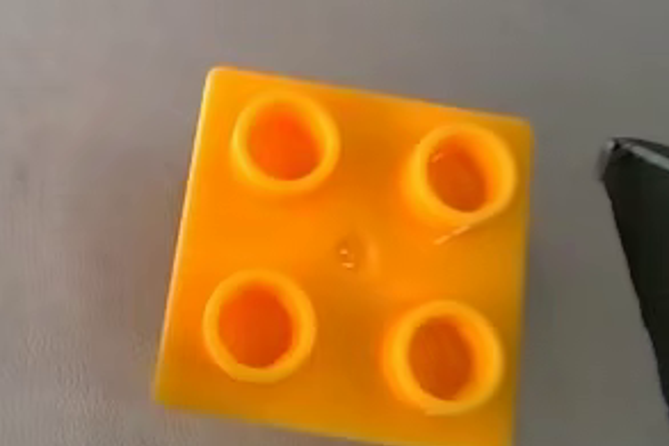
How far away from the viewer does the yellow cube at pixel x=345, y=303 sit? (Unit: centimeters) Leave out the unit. 9.2
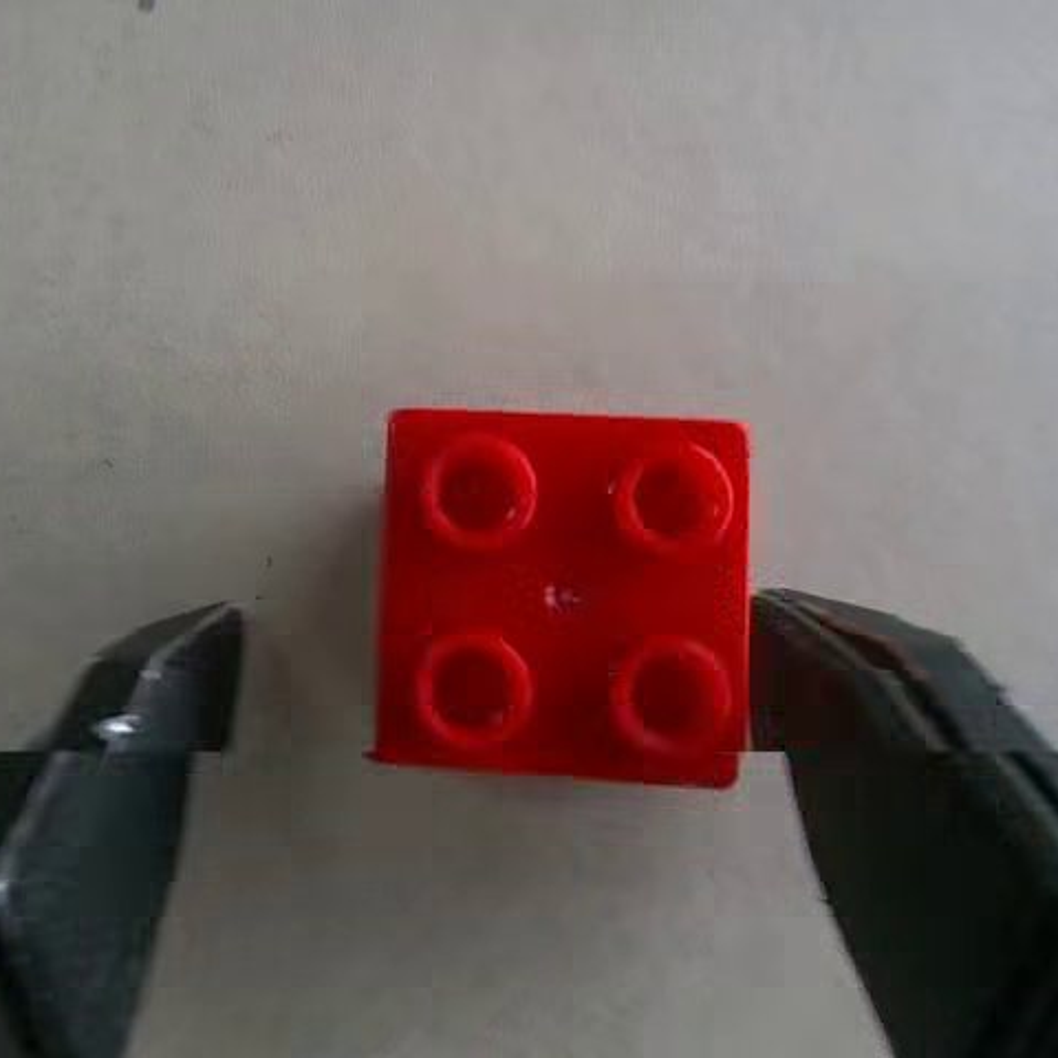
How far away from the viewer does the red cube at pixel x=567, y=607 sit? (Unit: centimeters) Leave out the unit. 8.7
